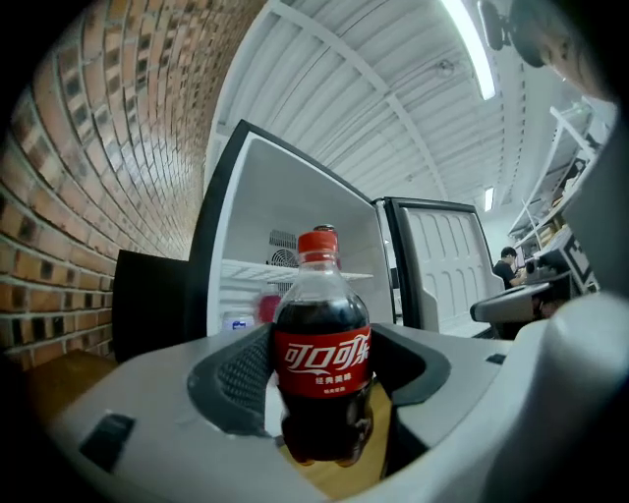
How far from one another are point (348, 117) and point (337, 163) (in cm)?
70.3

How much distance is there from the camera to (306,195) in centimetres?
34.1

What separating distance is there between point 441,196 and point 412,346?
3.849 m

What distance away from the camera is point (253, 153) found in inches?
8.43

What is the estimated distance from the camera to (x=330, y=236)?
0.112m

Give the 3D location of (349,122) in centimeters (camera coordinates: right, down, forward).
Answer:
(38.2, -148.3, 137.6)

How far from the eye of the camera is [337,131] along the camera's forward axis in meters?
1.493

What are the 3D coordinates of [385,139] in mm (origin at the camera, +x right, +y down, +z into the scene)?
(909, -1463, 1568)

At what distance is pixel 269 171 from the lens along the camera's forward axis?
0.258 meters

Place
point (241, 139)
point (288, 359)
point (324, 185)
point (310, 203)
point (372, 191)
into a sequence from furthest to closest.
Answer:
point (372, 191)
point (310, 203)
point (324, 185)
point (241, 139)
point (288, 359)

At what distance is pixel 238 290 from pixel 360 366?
0.974ft

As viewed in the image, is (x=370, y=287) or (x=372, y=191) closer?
(x=370, y=287)

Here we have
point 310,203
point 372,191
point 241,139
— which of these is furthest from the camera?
point 372,191

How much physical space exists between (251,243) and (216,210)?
23.1cm

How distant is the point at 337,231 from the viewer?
0.504 meters

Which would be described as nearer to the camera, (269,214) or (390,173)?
(269,214)

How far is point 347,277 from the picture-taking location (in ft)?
1.128

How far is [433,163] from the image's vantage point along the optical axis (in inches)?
70.88

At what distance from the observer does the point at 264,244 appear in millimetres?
379

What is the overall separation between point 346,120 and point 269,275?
6.343 ft

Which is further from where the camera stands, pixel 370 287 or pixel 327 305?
pixel 370 287

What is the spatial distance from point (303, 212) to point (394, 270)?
290mm

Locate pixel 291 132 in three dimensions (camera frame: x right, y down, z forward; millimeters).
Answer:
(-298, -1424, 1491)
